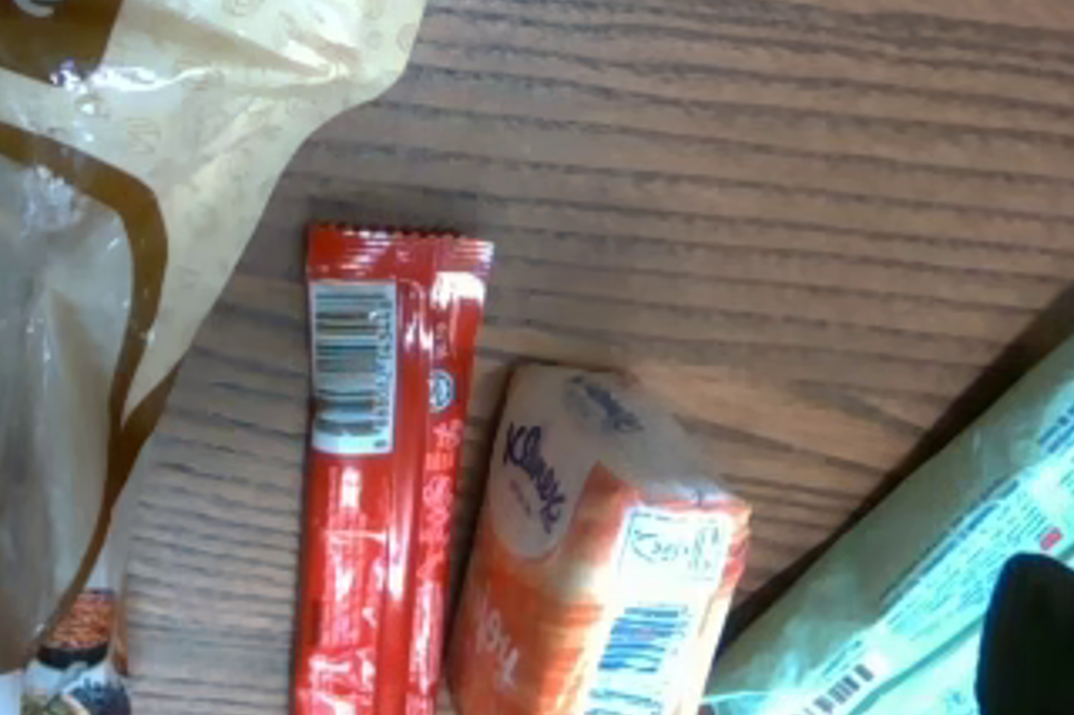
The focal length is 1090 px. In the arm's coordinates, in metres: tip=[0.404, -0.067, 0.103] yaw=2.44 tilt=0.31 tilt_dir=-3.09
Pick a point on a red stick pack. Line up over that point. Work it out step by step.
Red stick pack: at (391, 280)
Where the gripper would land: (255, 270)
Error right in the picture ≈ 0.024 m
Error up in the picture ≈ -0.001 m
Picture right, in the arm's axes = (cos(yaw), sin(yaw)) = (cos(2.44), sin(2.44)) = (-0.764, 0.645)
Picture up, in the arm's axes = (-sin(yaw), cos(yaw)) = (-0.645, -0.764)
Move = error right * picture right + error up * picture up = 0.024 * (-0.764, 0.645) + (-0.001) * (-0.645, -0.764) = (-0.018, 0.016) m
Goal = tip + move = (0.404, -0.067) + (-0.018, 0.016) = (0.386, -0.051) m
Distance to move = sqrt((-0.018)^2 + 0.016^2) = 0.024 m
Lined up to begin with (within 0.02 m)? 0.024 >= 0.02, so no
